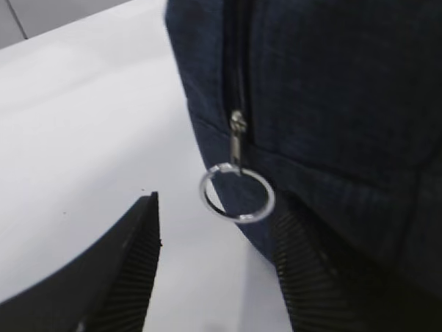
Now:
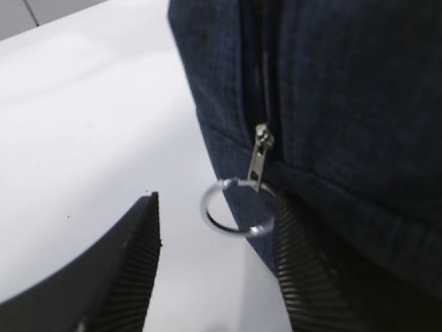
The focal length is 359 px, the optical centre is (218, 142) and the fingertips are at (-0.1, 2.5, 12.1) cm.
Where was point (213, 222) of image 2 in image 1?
[212, 206]
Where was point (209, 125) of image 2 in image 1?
[197, 114]
